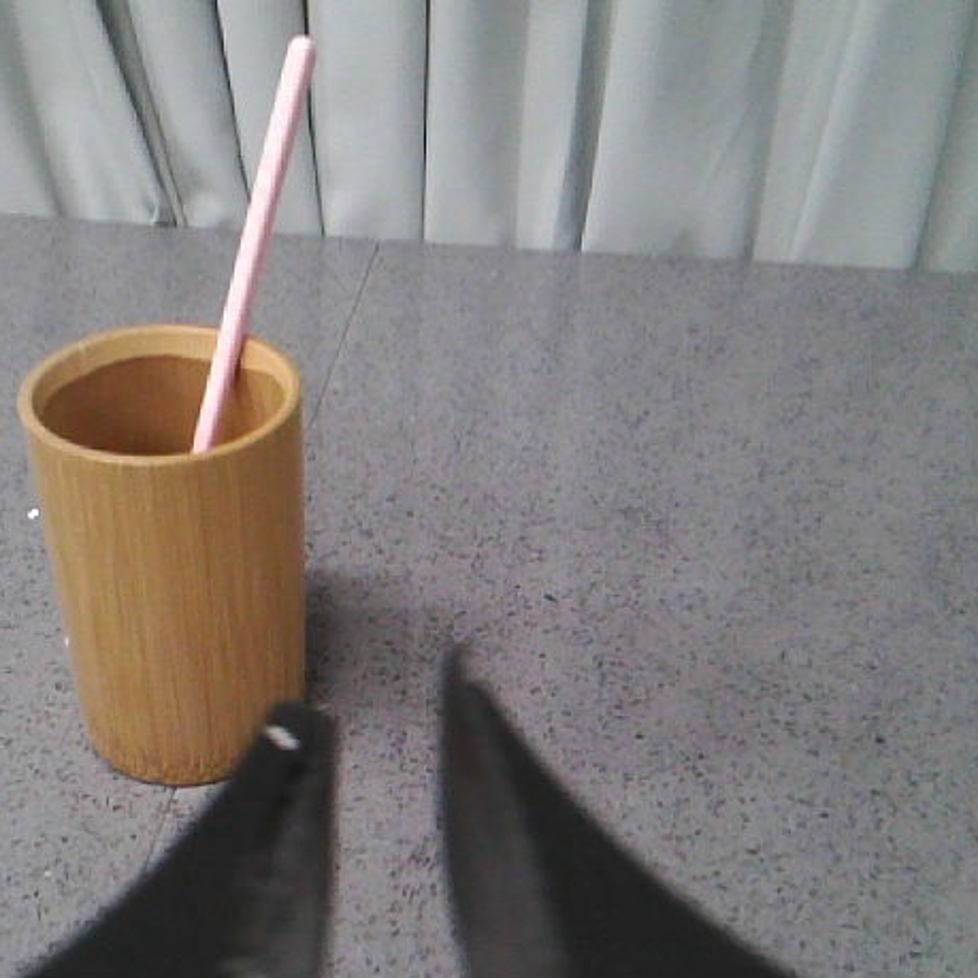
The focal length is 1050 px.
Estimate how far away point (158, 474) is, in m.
0.282
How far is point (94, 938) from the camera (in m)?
0.071
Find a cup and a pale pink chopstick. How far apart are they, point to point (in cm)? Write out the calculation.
Cup: at (171, 542), depth ≈ 29.4 cm
Pale pink chopstick: at (299, 58), depth ≈ 31.2 cm
Difference across the image ≈ 14.6 cm
Depth difference = 31.2 - 29.4 = 1.8 cm
Total distance = sqrt(difference across the image^2 + depth difference^2) = sqrt(14.6^2 + 1.8^2) = 14.7 cm
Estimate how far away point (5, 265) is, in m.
0.696
